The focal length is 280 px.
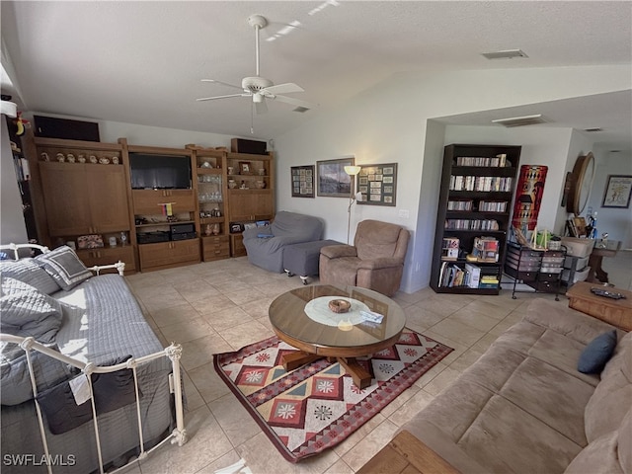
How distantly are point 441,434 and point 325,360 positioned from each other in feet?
4.28

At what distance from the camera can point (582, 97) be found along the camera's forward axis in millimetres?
2391

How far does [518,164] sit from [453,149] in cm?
88

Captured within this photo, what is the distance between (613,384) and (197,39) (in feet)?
12.0

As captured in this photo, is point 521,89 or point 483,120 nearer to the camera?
point 521,89

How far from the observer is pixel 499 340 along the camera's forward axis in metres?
2.01

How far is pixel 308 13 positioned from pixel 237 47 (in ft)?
2.79

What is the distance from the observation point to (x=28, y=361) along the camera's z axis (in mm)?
1184

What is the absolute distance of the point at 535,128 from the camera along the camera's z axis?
366 cm

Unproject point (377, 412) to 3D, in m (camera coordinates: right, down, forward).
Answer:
(0.42, 1.18, 1.87)

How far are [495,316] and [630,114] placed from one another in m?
2.48

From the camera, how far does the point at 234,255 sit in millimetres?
5613

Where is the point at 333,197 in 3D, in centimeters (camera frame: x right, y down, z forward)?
(30, -70, 484)

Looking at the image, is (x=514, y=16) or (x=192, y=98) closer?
(x=514, y=16)

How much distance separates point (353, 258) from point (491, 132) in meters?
2.52

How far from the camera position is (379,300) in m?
2.57

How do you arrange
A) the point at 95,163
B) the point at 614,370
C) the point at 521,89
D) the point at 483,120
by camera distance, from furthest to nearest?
the point at 95,163 > the point at 483,120 > the point at 521,89 > the point at 614,370

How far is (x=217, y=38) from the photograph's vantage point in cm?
242

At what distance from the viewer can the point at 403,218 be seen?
3854 millimetres

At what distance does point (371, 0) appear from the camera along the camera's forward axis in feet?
6.02

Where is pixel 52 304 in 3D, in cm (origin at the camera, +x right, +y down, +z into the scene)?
(-185, 48, 195)

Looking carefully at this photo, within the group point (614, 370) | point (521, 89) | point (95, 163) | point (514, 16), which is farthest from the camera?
point (95, 163)

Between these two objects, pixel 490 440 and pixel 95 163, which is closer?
pixel 490 440
